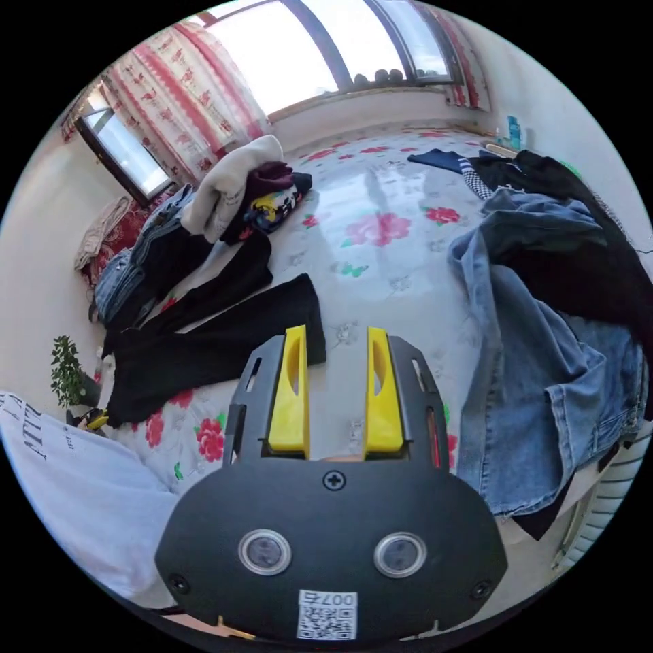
sensor-to-surface at (235, 264) distance ... 39.3 centimeters
point-to-point distance the surface at (482, 409)–the surface at (181, 451) ... 47.2 centimeters
viewer distance to the surface at (378, 249) ... 31.2 centimeters
3D dist the surface at (290, 439) to the surface at (329, 249) ... 35.8 centimeters
range to the surface at (207, 263) ... 55.7 centimeters
camera-to-surface at (181, 451) distance ... 25.4 centimeters
the surface at (329, 249) compared to the surface at (482, 409), nearer ... the surface at (482, 409)
the surface at (290, 439) observed depth ... 6.1 centimeters
